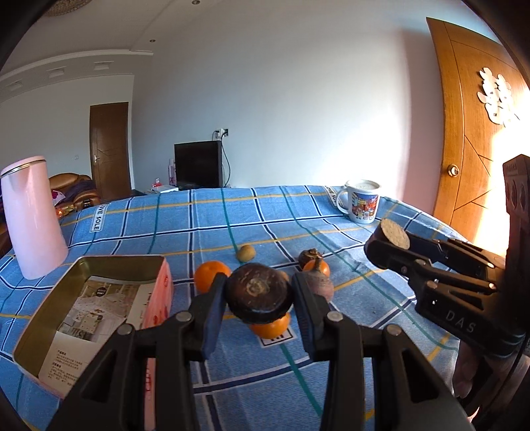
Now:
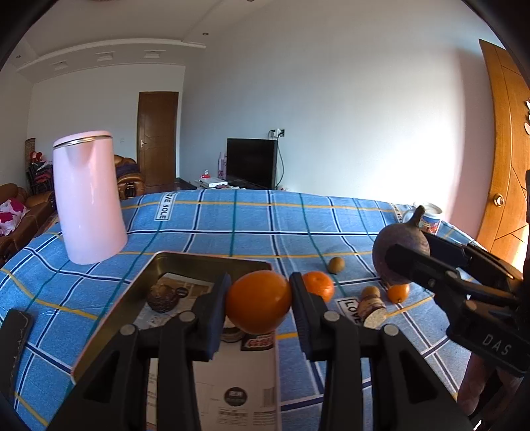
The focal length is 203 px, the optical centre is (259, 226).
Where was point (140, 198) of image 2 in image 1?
[79, 213]
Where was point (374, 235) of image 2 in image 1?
[303, 221]
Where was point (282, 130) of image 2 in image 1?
[225, 130]
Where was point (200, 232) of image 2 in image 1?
[126, 238]
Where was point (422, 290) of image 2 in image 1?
[352, 271]
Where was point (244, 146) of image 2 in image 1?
[190, 149]
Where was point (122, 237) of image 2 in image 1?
[62, 251]
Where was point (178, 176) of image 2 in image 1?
[133, 187]
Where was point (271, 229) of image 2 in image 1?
[190, 227]
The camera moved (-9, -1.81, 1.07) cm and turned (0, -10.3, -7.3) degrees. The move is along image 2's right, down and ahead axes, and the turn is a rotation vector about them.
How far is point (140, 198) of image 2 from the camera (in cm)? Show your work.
Same point in image 1: (79, 213)
Lens distortion: too large to triangulate
Depth by eye ≈ 42.1 cm
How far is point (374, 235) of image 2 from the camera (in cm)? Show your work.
Same point in image 1: (303, 221)
Lens distortion: too large to triangulate
Depth by eye ≈ 43.0 cm
